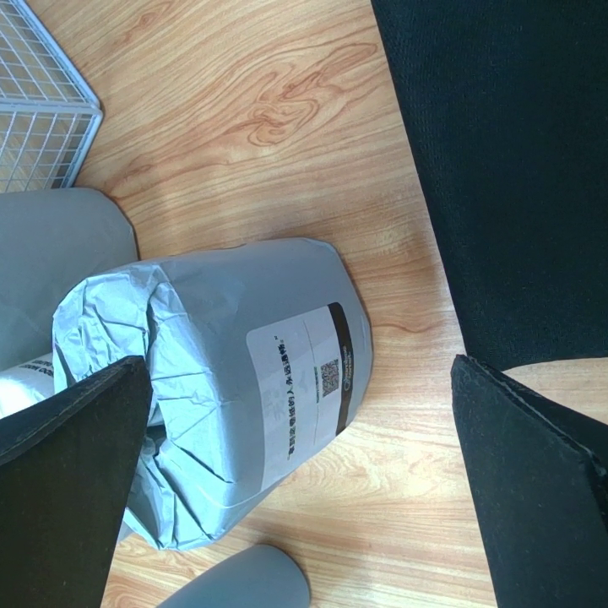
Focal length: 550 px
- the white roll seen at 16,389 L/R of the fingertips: left
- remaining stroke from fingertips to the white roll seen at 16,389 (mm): 52
